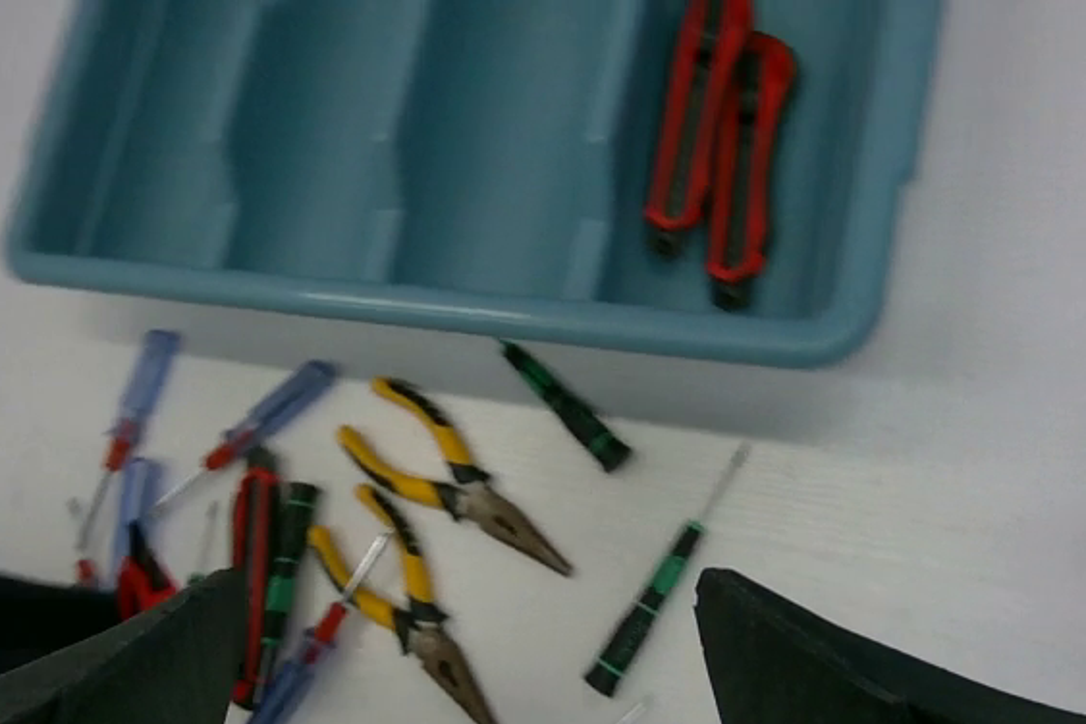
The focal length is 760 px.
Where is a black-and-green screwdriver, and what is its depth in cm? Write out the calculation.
Pixel: (629, 636)
Opposite edges: (596, 688), (741, 444)
Size in pixels = sqrt((741 - 596)^2 + (688 - 444)^2) = 284 px
True size ≈ 14.3 cm
Distance from the camera = focal length * true size / size in pixels = 760 * 14.3 / 284 = 38.3 cm
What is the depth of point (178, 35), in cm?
54.6
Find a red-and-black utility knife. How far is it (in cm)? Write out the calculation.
Pixel: (766, 66)
Opposite edges: (715, 166), (768, 175)
Size in pixels = sqrt((768 - 715)^2 + (175 - 166)^2) = 54 px
True size ≈ 2.7 cm
Distance from the camera = focal length * true size / size in pixels = 760 * 2.7 / 54 = 38.0 cm
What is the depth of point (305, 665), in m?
0.435
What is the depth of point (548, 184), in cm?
43.8
